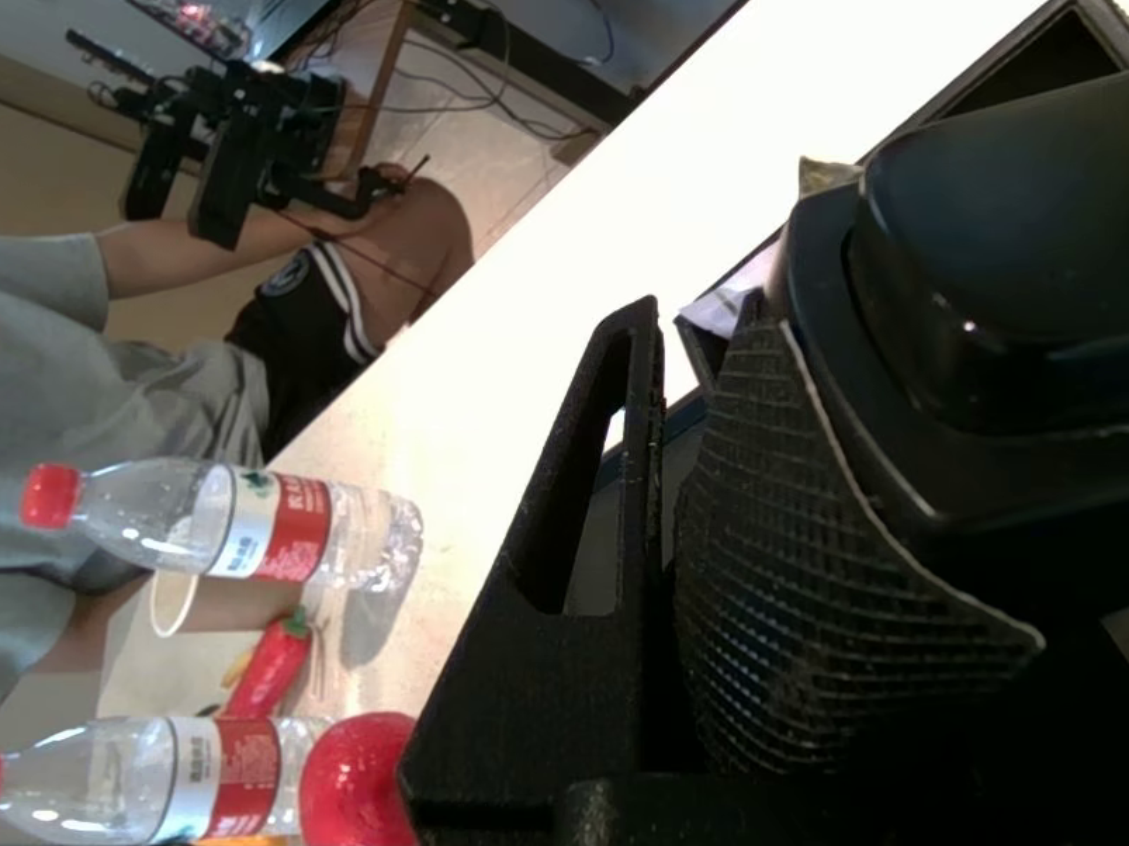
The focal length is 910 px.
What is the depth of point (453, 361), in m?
0.611
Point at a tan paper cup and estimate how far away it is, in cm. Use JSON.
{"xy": [193, 602], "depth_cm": 59.5}
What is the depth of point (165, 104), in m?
1.285
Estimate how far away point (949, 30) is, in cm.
37.4
